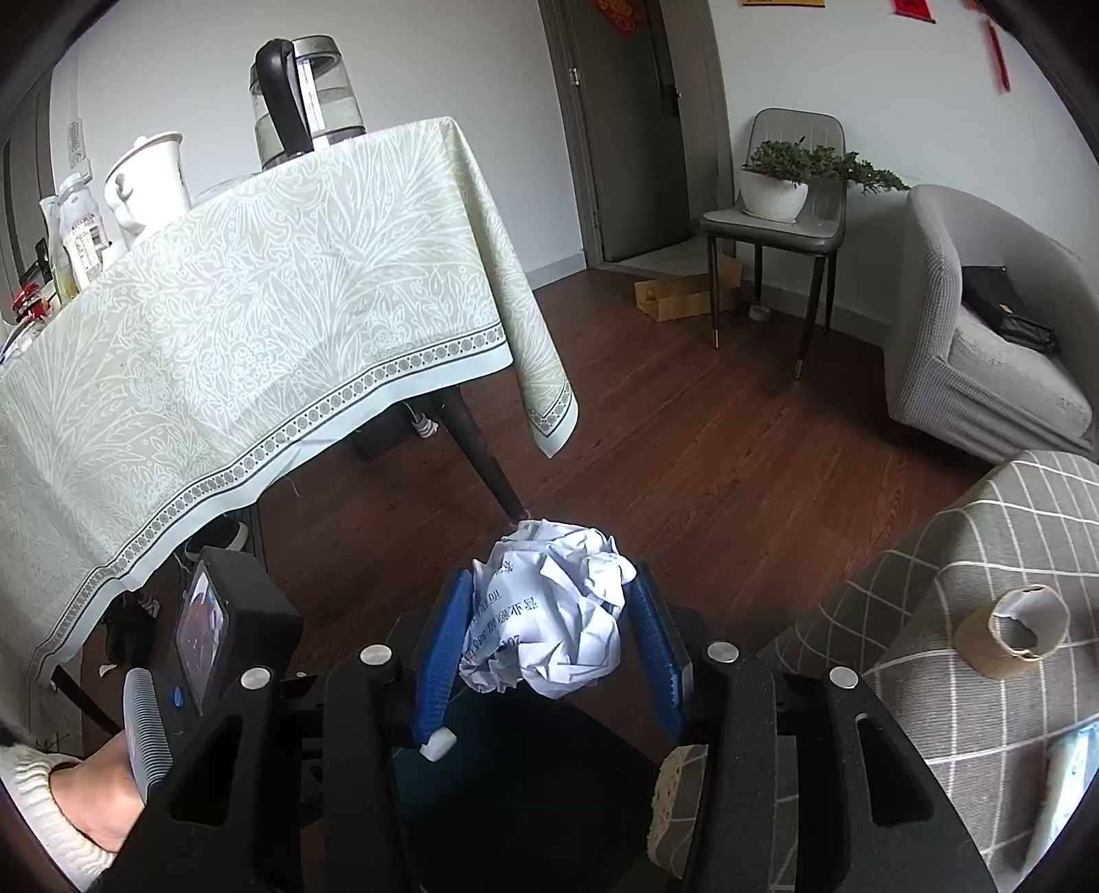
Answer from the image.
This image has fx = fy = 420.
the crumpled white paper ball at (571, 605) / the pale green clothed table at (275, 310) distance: 0.362 meters.
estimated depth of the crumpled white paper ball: 0.103 meters.
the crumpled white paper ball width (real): 0.039 meters.
